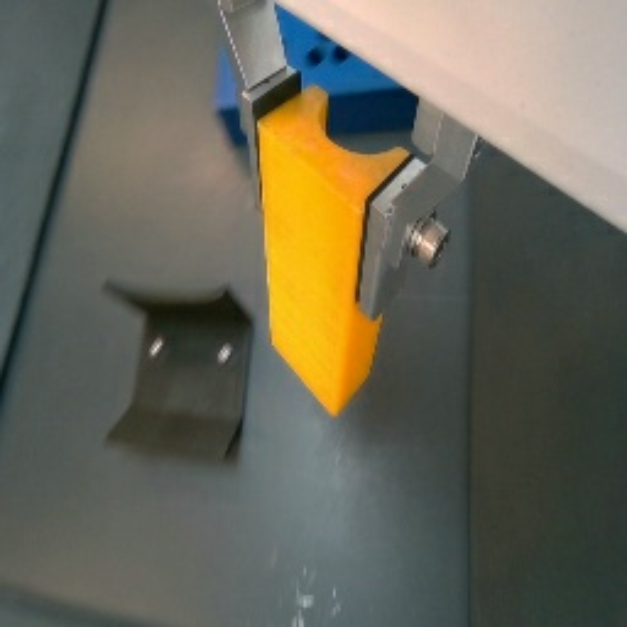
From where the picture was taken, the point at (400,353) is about 354 mm away.
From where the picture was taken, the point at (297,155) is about 123 mm away.
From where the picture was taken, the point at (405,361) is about 352 mm away.
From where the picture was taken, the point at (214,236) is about 422 mm away.
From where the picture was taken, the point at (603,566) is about 225 mm away.
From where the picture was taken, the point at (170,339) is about 395 mm away.
